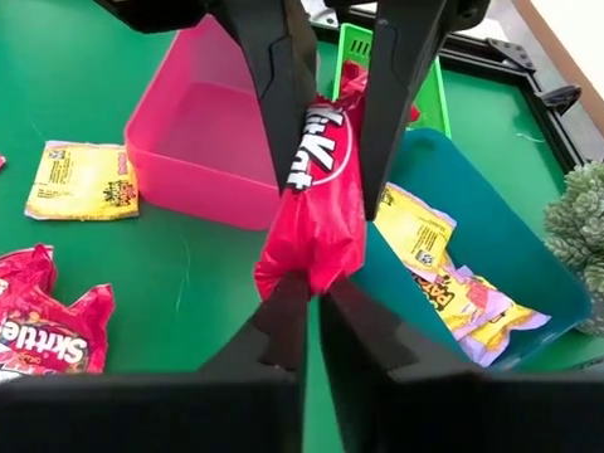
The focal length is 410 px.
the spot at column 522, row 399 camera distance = 0.04 metres
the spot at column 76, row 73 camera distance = 0.38 metres
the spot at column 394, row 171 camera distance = 0.39 metres
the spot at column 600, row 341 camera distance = 0.37 metres
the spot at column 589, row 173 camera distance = 0.34 metres
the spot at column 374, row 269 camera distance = 0.30 metres
